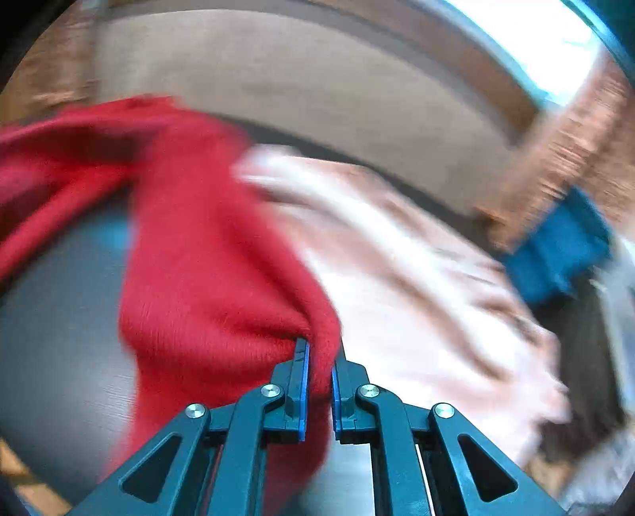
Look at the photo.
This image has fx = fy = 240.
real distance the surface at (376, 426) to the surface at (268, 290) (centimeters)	8.6
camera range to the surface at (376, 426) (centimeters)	6.4
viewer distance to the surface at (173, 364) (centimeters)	10.2
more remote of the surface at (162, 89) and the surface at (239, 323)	surface at (162, 89)
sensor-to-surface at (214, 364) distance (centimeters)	10.3
